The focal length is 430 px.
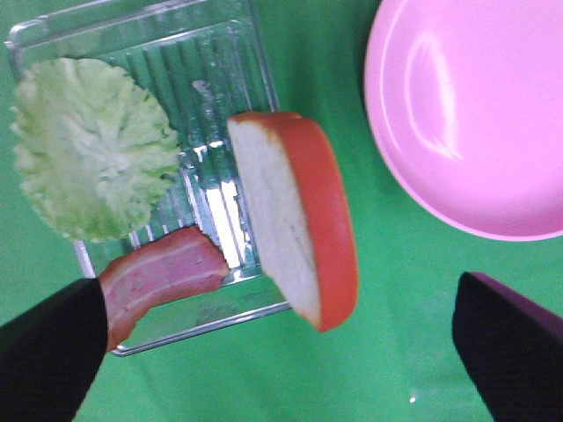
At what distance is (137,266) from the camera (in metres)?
0.295

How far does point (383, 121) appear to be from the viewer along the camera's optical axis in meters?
0.281

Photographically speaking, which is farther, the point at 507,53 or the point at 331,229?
the point at 507,53

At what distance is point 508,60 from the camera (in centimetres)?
29.1

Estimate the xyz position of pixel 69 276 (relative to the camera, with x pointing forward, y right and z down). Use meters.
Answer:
(0.304, -0.146, 0.059)

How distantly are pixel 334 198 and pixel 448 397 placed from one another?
25.2cm

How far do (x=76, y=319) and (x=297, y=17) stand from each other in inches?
9.43

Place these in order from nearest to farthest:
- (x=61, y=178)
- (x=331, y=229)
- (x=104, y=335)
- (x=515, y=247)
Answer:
(x=104, y=335) < (x=331, y=229) < (x=61, y=178) < (x=515, y=247)

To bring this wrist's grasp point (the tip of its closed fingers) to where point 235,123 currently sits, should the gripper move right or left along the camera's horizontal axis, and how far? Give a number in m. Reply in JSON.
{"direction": "left", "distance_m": 0.026}

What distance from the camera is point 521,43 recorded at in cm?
29.0

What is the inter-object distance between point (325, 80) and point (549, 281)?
22.2 centimetres

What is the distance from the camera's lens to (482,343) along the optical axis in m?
0.108

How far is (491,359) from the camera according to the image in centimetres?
10.4

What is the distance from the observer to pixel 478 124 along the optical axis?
29.6 centimetres

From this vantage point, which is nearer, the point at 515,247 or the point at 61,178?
the point at 61,178

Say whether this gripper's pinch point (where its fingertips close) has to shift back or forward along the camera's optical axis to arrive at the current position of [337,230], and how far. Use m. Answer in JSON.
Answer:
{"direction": "forward", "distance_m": 0.045}

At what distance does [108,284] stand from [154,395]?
0.107 metres

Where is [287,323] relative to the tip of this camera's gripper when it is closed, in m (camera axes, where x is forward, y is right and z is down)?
(0.197, 0.006, 0.064)

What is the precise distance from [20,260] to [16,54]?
0.141 m

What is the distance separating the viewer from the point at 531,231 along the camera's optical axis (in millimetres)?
287

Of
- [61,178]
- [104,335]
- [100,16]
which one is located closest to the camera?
[104,335]

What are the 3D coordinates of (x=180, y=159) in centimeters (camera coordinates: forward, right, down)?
(29.4, -6.7, -2.2)

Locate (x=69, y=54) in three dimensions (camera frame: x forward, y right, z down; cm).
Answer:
(27.5, -13.2, -8.6)

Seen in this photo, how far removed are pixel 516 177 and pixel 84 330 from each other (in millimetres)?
290

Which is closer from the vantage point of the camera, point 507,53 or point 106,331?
point 106,331

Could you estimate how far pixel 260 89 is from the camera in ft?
0.952

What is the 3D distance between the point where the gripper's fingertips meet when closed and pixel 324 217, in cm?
5.2
